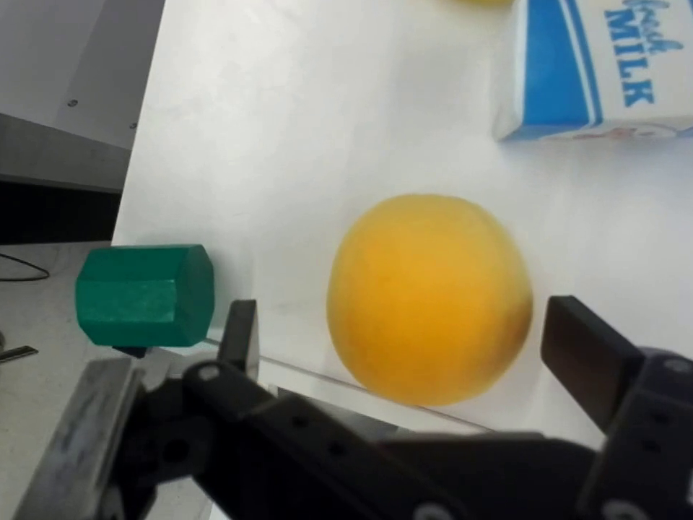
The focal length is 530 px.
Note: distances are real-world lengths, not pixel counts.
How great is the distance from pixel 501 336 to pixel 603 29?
0.092m

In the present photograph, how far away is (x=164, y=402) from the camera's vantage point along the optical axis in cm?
11.0

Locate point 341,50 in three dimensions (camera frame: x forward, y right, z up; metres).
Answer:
(0.211, -0.002, 0.084)

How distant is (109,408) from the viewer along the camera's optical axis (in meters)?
0.098

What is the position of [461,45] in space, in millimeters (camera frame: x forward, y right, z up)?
(206, 44, 82)

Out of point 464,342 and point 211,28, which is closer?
point 464,342

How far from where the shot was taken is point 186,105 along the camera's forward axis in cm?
22.0

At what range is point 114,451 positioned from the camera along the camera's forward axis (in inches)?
3.46

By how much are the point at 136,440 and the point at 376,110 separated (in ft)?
0.505

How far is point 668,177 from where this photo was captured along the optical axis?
20.0 centimetres

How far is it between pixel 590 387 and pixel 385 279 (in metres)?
0.062

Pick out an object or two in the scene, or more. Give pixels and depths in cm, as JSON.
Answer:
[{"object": "milk carton", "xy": [642, 66], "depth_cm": 15.4}, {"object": "orange plush toy", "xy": [429, 296], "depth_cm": 16.1}]

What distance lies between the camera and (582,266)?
0.205m

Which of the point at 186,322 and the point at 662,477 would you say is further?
the point at 186,322

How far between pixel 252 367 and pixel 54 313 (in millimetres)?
1161

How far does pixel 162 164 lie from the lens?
22.2cm

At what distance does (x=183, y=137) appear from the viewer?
0.220 metres
